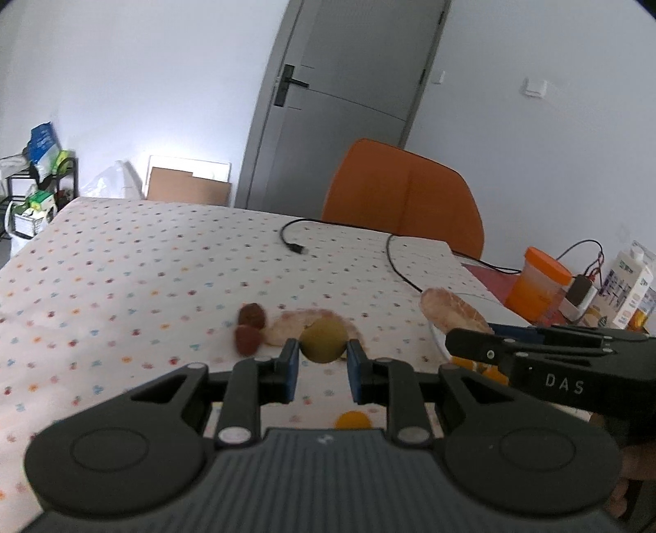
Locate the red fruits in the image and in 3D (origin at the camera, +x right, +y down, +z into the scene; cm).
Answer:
(249, 328), at (-5.9, 4.3, 23.2)

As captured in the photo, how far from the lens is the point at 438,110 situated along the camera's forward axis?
1.386m

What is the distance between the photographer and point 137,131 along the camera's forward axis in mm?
1263

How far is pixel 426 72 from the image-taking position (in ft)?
4.705

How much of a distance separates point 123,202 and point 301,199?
4.508ft

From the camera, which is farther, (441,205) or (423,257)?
(441,205)

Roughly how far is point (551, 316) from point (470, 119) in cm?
105.8

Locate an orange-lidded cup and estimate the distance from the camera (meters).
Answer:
[537, 283], 0.425 meters

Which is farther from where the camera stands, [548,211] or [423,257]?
[548,211]

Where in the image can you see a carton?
[627,289]

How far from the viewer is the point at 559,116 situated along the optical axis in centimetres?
72.0

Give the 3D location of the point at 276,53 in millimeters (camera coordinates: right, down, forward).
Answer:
(-243, -1108, 1234)

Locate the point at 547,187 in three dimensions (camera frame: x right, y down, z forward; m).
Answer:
(0.764, -0.296, 0.809)

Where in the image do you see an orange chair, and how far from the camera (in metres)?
(404, 205), 0.771 metres

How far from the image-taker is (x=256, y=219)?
1.495 feet

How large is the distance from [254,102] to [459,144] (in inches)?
41.07

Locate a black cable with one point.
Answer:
(296,248)

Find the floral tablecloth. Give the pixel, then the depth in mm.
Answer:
(123, 267), 268 mm

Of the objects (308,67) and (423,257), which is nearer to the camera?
(423,257)

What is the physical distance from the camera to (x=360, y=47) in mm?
1302

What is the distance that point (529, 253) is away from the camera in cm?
43.6

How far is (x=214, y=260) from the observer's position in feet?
1.077

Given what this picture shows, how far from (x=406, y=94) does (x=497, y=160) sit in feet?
2.574
